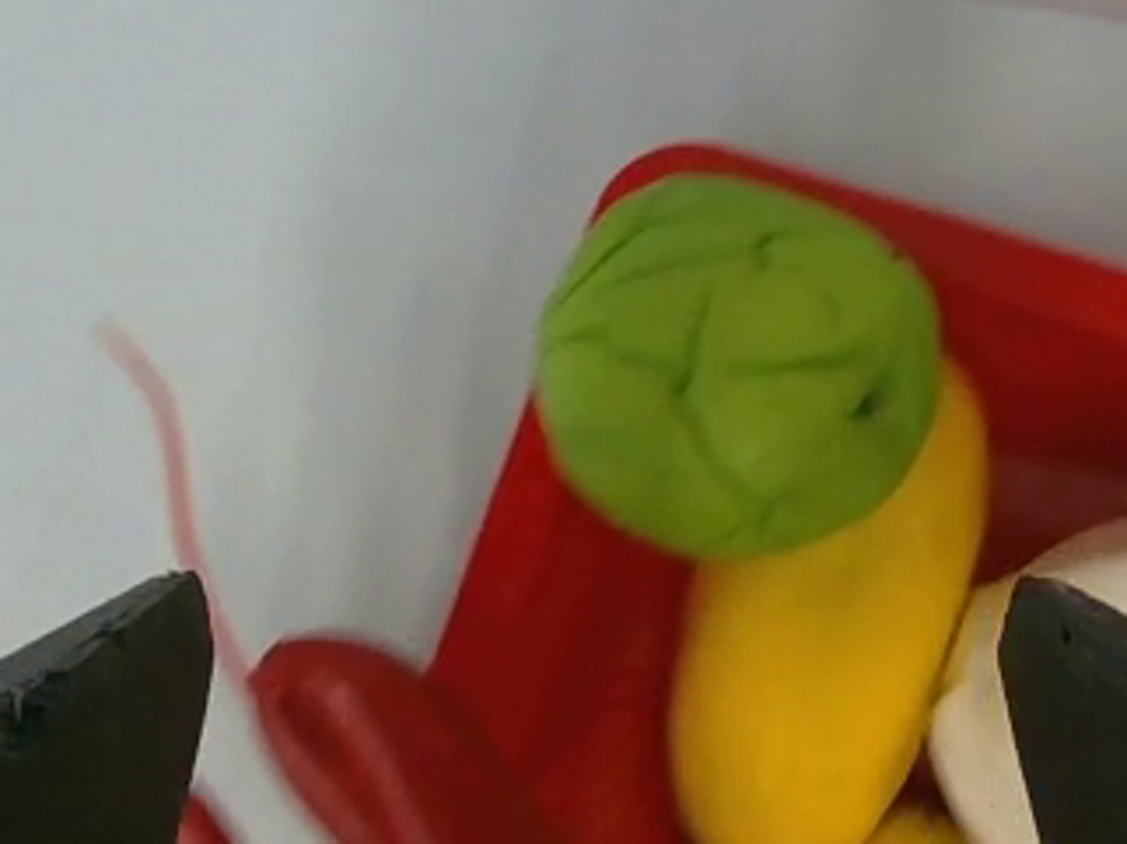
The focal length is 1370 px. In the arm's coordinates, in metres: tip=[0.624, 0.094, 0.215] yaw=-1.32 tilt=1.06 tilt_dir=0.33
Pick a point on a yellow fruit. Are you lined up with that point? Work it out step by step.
Yellow fruit: pixel (820, 639)
Where the gripper would land, going straight down: (708, 644)
Error right in the image ≈ 0.023 m
Error up in the image ≈ 0.000 m
Image right, in the arm's axes = (cos(yaw), sin(yaw)) = (cos(-1.32), sin(-1.32)) = (0.248, -0.969)
Image up, in the arm's axes = (-sin(yaw), cos(yaw)) = (0.969, 0.248)
Move = error right * image right + error up * image up = 0.023 * (0.248, -0.969) + 0.000 * (0.969, 0.248) = (0.006, -0.022) m
New position = tip + move = (0.624, 0.094) + (0.006, -0.022) = (0.630, 0.072) m
Distance to move = sqrt(0.006^2 + (-0.022)^2) = 0.023 m
Lined up (within 0.02 m)? 0.023 >= 0.02, so no
